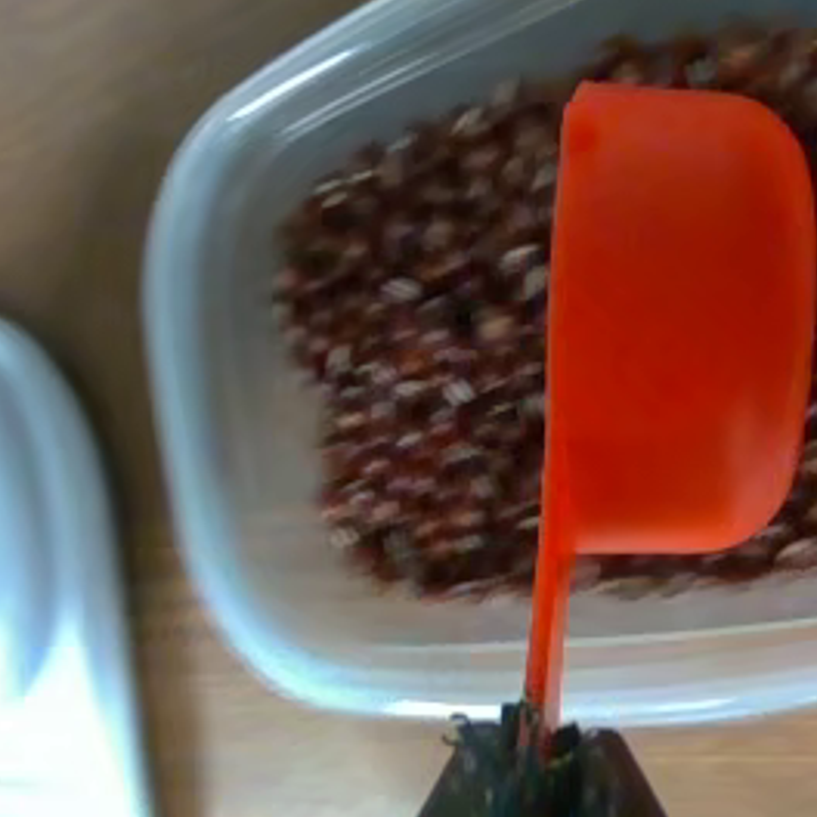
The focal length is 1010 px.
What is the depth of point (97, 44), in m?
0.326
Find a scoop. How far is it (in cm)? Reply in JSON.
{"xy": [682, 252], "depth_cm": 10.4}
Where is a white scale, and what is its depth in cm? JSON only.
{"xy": [1, 750], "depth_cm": 33.5}
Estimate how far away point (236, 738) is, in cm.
30.5
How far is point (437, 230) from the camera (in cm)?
18.8
